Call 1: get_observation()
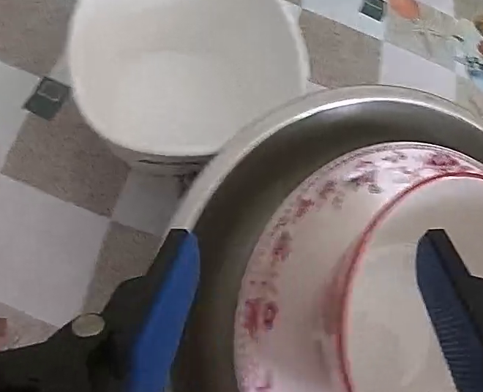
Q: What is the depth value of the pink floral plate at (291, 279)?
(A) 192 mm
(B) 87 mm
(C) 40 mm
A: A
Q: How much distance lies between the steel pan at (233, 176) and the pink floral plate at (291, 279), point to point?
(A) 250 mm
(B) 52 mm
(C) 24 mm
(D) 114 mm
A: B
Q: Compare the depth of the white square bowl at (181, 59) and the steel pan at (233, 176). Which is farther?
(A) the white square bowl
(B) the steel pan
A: A
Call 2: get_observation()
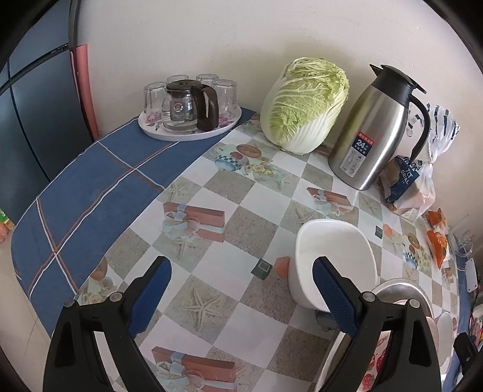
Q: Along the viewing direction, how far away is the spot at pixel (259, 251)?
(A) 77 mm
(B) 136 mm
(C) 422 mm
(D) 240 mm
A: D
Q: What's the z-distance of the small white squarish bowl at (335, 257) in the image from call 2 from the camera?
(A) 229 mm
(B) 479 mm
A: A
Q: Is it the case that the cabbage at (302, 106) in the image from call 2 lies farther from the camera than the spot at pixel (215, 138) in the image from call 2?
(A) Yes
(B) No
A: B
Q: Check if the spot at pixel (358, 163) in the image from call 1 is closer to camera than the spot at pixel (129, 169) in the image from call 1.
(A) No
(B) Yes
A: B
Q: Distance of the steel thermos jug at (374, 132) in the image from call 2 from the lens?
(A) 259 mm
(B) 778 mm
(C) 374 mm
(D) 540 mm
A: A
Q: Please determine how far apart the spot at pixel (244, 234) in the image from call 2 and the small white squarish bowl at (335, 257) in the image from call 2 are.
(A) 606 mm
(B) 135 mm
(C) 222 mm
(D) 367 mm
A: B
